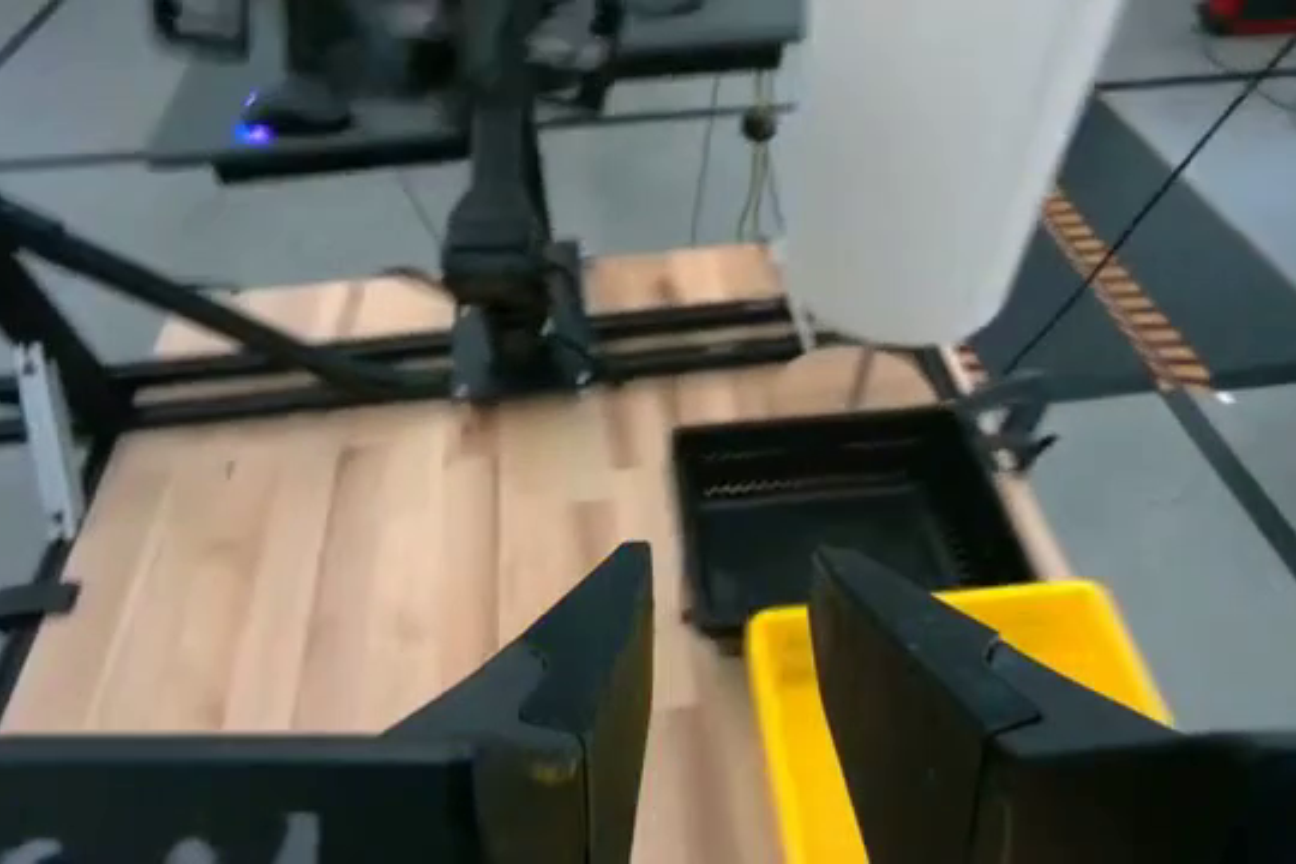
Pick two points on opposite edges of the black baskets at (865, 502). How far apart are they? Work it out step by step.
True size ≈ 23.6 cm
Opposite edges: (684, 538), (988, 478)
Size in the image = sqrt((988 - 684)^2 + (538 - 478)^2) = 310 px
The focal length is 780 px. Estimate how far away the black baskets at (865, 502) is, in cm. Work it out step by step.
Distance = focal length * true size / size in the image = 780 * 23.6 / 310 = 59.4 cm
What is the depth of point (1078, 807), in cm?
5.0
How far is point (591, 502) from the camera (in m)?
0.642
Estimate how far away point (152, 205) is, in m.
2.486
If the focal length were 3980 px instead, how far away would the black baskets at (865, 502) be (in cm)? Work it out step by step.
Distance = focal length * true size / size in the image = 3980 * 23.6 / 310 = 303.0 cm
